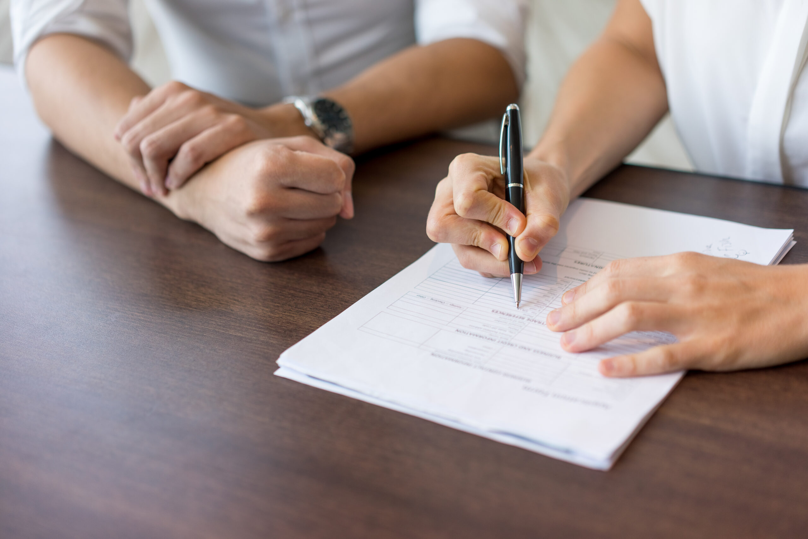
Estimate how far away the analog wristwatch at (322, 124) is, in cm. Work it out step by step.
Edge pixels: (292, 96), (349, 155)
Actual size ≈ 6.4 cm
Size in pixels = √((349 - 292)² + (155 - 96)²) = 82 px
Focal length ≈ 1230 px
Distance from the camera = focal length · actual size / size in pixels = 1230 · 6.4 / 82 = 96.0 cm
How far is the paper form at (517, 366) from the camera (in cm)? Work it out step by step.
Edge pixels: (277, 372), (792, 230)
Actual size ≈ 33.7 cm
Size in pixels = √((792 - 277)² + (372 - 230)²) = 534 px
Distance from the camera = focal length · actual size / size in pixels = 1230 · 33.7 / 534 = 77.6 cm
